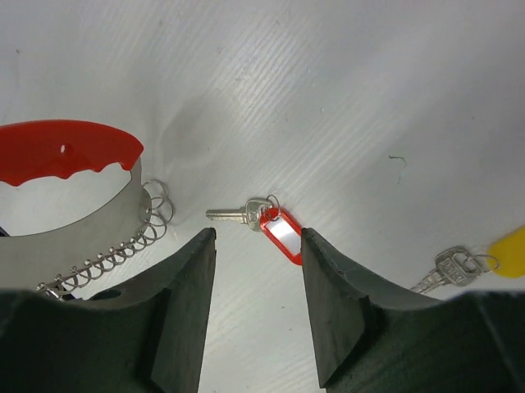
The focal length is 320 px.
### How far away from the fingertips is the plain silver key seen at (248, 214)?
0.076 meters

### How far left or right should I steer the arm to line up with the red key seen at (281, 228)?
0.015 meters to the right

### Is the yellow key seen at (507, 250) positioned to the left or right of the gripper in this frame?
right

